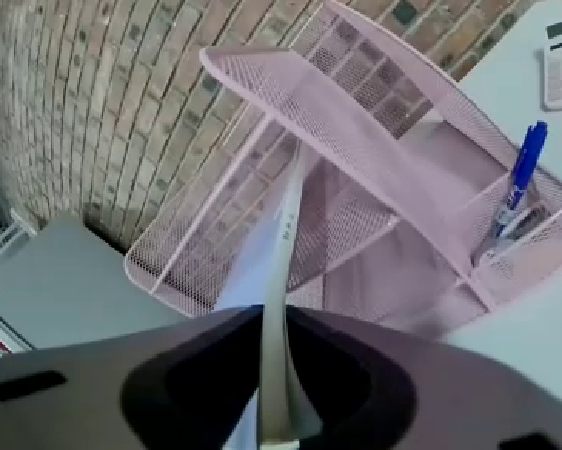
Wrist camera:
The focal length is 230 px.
Give the depth of the spot at 148,162 relative to the camera.
1. 0.615 m
2. 1.187 m
Answer: 1
Can you tell if the spot at 379,315 is more than 0.28 m away from the camera?
1. No
2. Yes
Answer: 1
From the camera's point of view, which is nearer: the spot at 185,57 or the spot at 162,147?
1. the spot at 162,147
2. the spot at 185,57
Answer: 2
what depth is the spot at 173,116 at
1. 0.509 m
2. 0.979 m
Answer: 1
From the camera's point of view, which is nearer: the spot at 83,65 or the spot at 419,308?
1. the spot at 419,308
2. the spot at 83,65
Answer: 1
Could you work out the distance between the spot at 173,116 and the spot at 379,315?
1. 0.591 m
2. 1.090 m
Answer: 1
